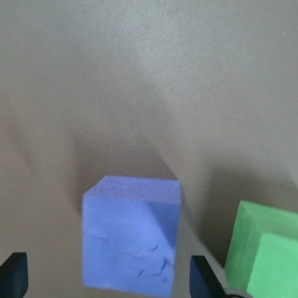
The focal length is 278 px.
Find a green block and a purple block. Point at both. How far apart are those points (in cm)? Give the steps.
Green block: pixel (285, 264), depth ~ 15.7 cm
Purple block: pixel (131, 236), depth ~ 17.1 cm
Difference across the image ~ 8.9 cm
Depth difference = 17.1 - 15.7 = 1.4 cm
Distance = sqrt(difference across the image**2 + depth difference**2) = sqrt(8.9**2 + 1.4**2) = 9.0 cm
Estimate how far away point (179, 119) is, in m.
0.21
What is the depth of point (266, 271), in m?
0.16
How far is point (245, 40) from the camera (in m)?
0.19
